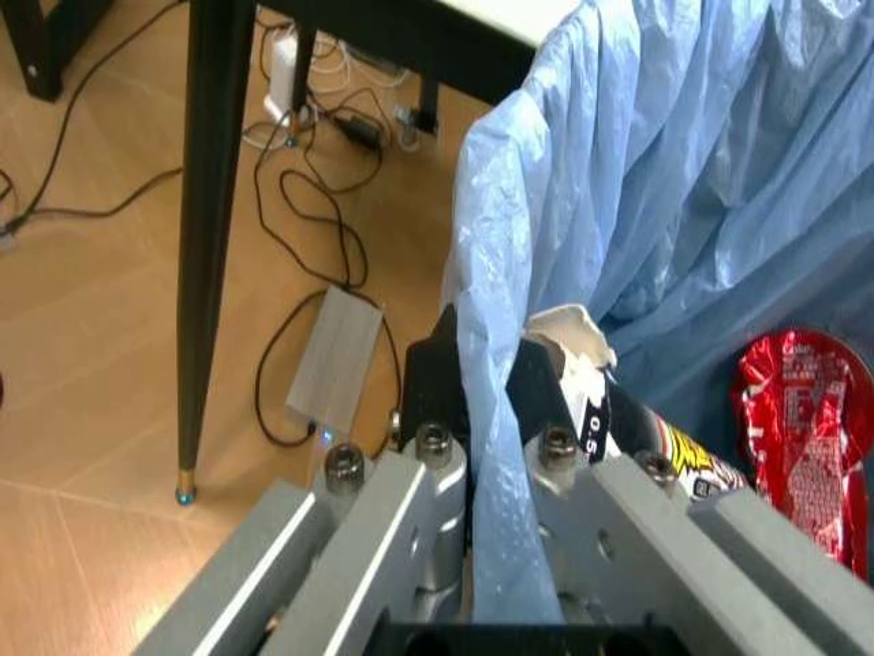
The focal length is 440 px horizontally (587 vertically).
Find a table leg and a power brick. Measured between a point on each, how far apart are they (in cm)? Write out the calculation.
Table leg: pixel (204, 233), depth ~ 42.4 cm
Power brick: pixel (335, 362), depth ~ 92.3 cm
Difference in the image plane ~ 12.2 cm
Depth difference = 92.3 - 42.4 = 49.9 cm
Total distance = sqrt(difference in the image plane**2 + depth difference**2) = sqrt(12.2**2 + 49.9**2) = 51.4 cm
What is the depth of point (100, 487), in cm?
72.5
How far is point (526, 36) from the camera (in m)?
0.238
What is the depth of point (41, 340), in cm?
78.2
